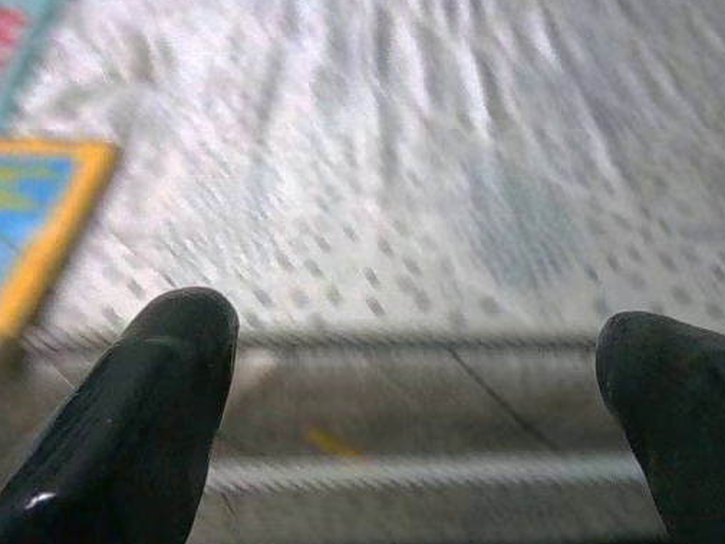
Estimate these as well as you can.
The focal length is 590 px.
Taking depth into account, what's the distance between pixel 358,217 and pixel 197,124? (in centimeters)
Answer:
12.6cm.
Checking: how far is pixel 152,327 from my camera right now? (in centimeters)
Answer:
8.1cm.
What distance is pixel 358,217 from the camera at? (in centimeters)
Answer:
30.2cm.
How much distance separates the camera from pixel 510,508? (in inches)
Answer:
12.3in.
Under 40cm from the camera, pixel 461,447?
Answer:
Yes.
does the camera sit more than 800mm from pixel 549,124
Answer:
No.
